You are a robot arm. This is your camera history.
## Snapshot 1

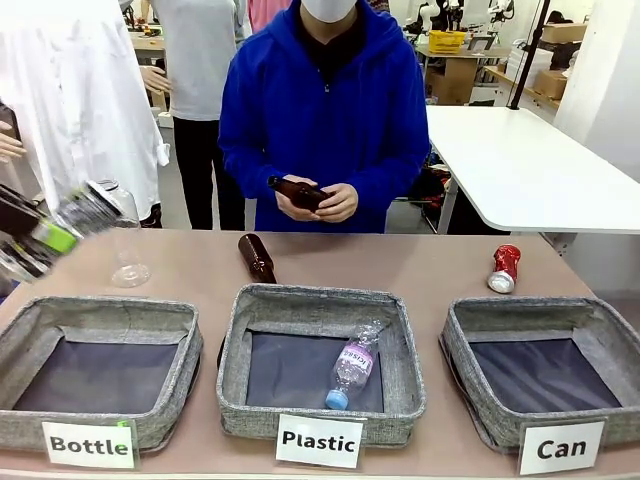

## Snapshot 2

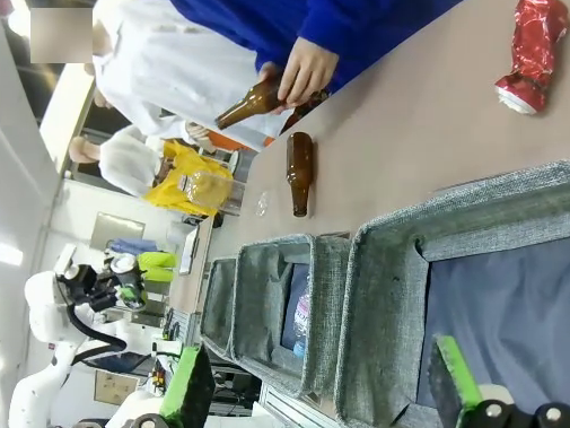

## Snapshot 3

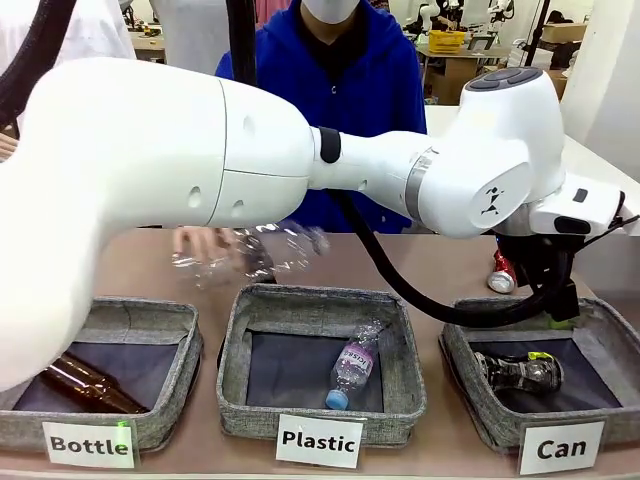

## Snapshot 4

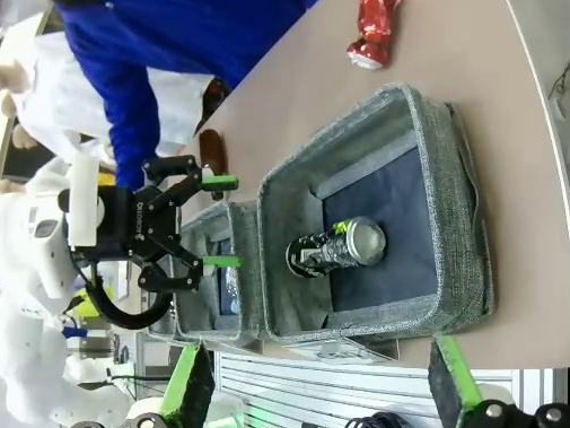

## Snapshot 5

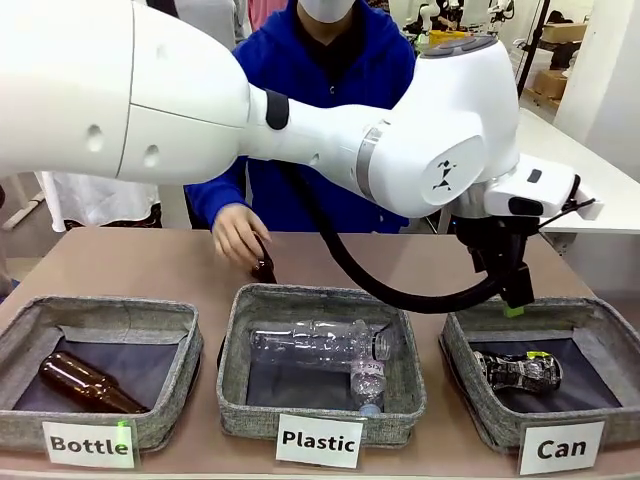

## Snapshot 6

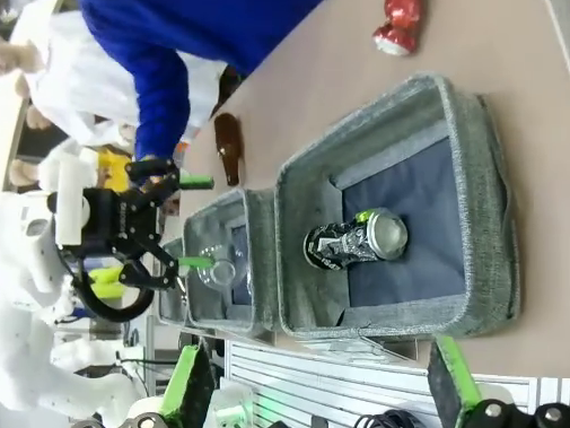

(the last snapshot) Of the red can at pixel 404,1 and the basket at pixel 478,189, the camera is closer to the basket.
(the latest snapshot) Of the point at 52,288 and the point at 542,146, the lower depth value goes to the point at 542,146.
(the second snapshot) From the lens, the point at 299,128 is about 96 cm away.
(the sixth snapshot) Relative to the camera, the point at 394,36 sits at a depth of 44 cm.
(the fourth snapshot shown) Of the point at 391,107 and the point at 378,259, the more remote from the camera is the point at 378,259.
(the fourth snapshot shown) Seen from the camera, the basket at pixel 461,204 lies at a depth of 32 cm.
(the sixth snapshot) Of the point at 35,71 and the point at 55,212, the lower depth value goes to the point at 55,212.
